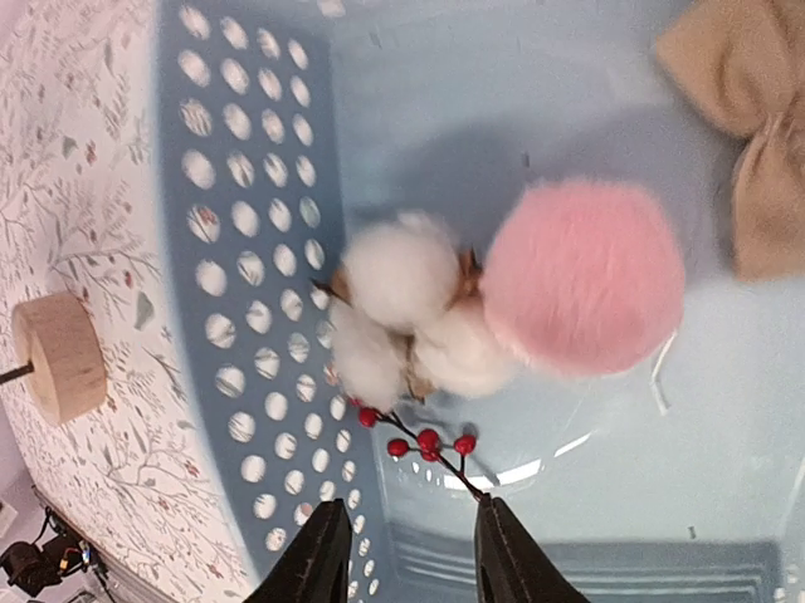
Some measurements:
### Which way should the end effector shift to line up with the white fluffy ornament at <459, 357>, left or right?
In this image, the white fluffy ornament at <459, 357> sits on the gripper's right.

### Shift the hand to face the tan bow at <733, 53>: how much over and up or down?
For the TCP to aim directly at the tan bow at <733, 53>, the required in-plane correction is 9.6 cm right and 11.6 cm up.

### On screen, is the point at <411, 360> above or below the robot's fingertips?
In the image, the point at <411, 360> is above the robot's fingertips.

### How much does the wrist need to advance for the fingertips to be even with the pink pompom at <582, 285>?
Along where the gripper points, the separation between its tips and the pink pompom at <582, 285> is 2.8 cm.

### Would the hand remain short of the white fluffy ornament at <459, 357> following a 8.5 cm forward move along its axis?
no

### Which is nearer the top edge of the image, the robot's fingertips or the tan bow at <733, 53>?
The tan bow at <733, 53> is nearer the top of the image than the robot's fingertips.

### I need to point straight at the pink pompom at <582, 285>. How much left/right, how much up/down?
To face the pink pompom at <582, 285> head-on, the hand should translate 4.2 cm right and 4.8 cm up.

